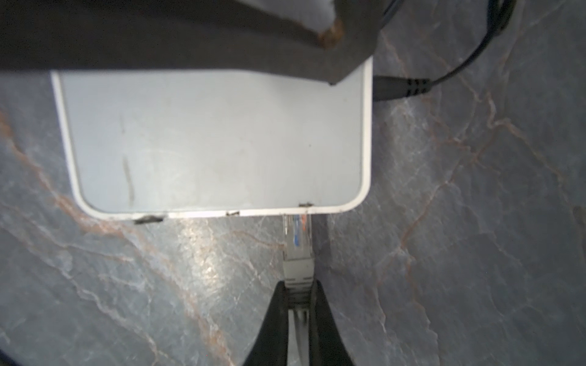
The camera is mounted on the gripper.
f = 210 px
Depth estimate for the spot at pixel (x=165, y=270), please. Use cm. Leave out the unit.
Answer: 10.0
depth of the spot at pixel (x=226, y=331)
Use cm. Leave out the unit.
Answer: 10.4
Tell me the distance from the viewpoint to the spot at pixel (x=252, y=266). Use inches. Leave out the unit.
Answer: 3.9
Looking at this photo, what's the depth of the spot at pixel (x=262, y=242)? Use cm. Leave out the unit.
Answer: 9.7
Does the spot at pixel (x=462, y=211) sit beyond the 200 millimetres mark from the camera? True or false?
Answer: false
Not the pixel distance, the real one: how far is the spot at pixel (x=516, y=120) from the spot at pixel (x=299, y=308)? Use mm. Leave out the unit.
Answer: 117
